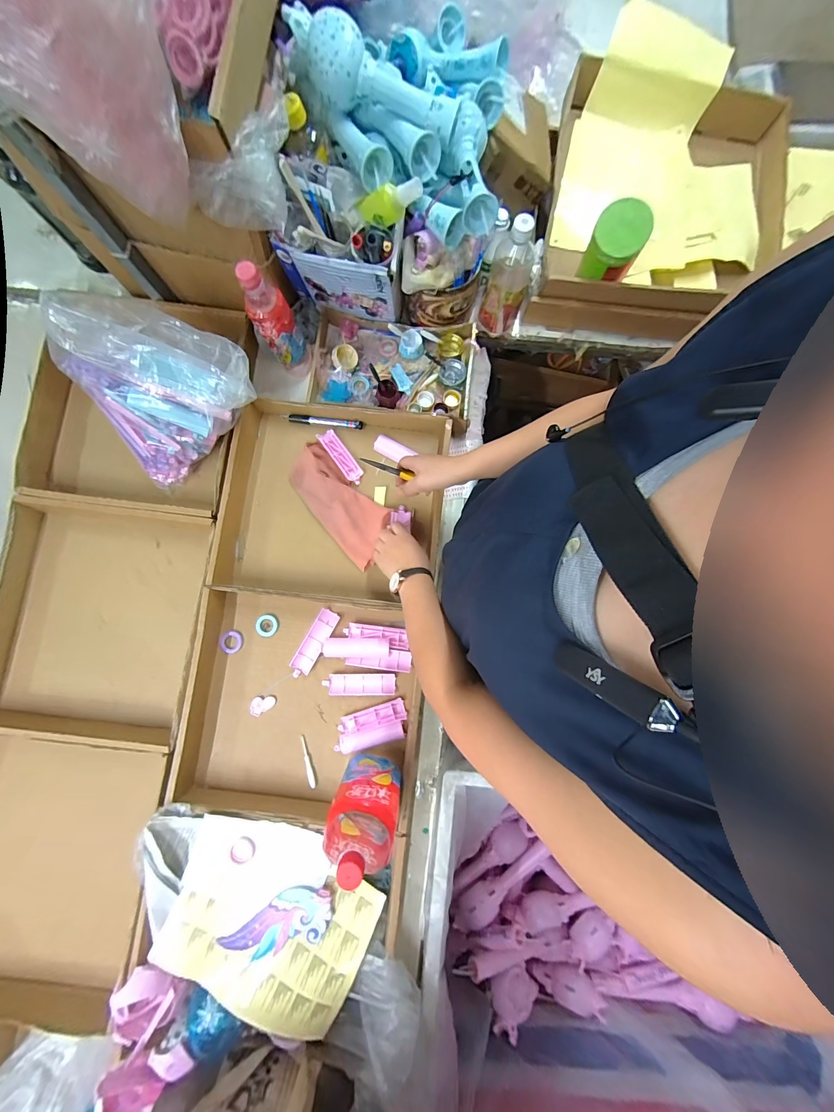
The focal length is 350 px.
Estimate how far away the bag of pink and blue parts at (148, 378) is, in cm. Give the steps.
Edge pixels: (46, 292), (194, 467)
Actual span ≈ 34.3 cm
Span in the image = sqrt((194 - 46)^2 + (467 - 292)^2) = 229 px
Depth = focal length * actual span / span in the image = 350 * 34.3 / 229 = 52.4 cm
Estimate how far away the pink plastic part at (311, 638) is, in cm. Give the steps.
Edge pixels: (332, 611), (294, 677)
Actual span ≈ 13.4 cm
Span in the image = sqrt((332 - 294)^2 + (677 - 611)^2) = 76 px
Depth = focal length * actual span / span in the image = 350 * 13.4 / 76 = 61.7 cm
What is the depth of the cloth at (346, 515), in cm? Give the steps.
Edge pixels: (296, 462), (376, 543)
Actual span ≈ 20.7 cm
Span in the image = sqrt((376 - 296)^2 + (543 - 462)^2) = 114 px
Depth = focal length * actual span / span in the image = 350 * 20.7 / 114 = 63.6 cm
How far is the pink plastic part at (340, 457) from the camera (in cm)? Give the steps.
Edge pixels: (321, 433), (360, 483)
Actual span ≈ 11.6 cm
Span in the image = sqrt((360 - 321)^2 + (483 - 433)^2) = 63 px
Depth = focal length * actual span / span in the image = 350 * 11.6 / 63 = 64.4 cm
